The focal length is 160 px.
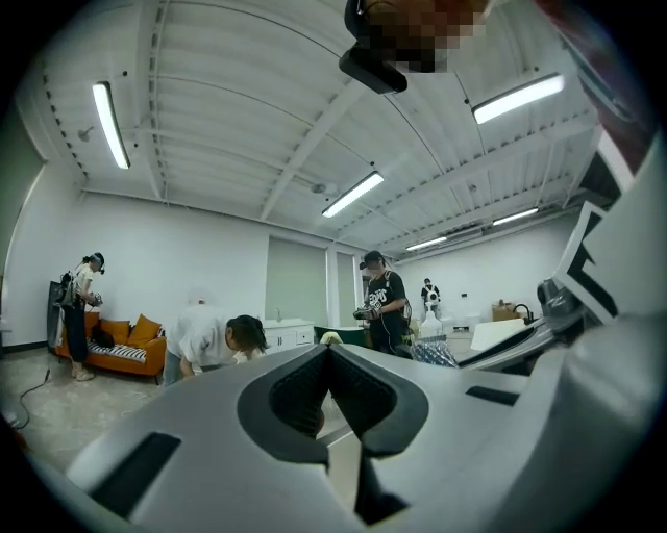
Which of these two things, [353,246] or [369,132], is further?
[353,246]

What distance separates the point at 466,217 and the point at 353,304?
11.328 feet

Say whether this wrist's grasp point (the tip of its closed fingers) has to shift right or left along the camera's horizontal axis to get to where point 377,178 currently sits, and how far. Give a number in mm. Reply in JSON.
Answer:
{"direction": "right", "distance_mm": 537}

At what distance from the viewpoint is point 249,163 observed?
1.665 metres

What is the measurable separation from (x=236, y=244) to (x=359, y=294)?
313.8 cm

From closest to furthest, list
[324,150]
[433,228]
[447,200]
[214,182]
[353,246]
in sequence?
[324,150], [214,182], [447,200], [433,228], [353,246]

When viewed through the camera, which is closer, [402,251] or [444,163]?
[444,163]

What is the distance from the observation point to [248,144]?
1387 mm

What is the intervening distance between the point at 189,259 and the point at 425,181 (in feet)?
12.612

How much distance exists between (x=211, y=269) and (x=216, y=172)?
56.83 inches

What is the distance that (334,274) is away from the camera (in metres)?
3.754

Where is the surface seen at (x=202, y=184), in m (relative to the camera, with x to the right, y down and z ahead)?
(-1.943, -1.253, 1.830)

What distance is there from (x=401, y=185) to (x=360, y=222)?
3.874 ft

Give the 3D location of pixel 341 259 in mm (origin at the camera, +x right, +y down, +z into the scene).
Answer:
(265, -197, 4114)

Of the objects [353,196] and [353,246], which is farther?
[353,246]

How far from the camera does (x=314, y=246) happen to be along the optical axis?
3646 millimetres

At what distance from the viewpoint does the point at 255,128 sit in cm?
121.6

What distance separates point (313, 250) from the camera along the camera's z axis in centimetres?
360.8

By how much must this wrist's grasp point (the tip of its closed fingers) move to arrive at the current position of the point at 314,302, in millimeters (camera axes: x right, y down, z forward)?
(-373, 707, 3219)

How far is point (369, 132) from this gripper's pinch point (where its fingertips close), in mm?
1993

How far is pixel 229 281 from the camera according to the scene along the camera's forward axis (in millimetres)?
2281

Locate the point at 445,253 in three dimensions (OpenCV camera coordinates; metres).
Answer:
(3.410, -0.412, 4.093)

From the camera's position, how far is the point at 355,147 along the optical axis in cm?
155.5

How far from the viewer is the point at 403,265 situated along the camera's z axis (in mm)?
5059

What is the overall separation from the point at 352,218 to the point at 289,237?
1390 mm

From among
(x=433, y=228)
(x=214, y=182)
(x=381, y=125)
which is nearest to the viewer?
(x=381, y=125)

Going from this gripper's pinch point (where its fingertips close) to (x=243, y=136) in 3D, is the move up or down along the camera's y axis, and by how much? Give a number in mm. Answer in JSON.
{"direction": "up", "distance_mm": 1469}
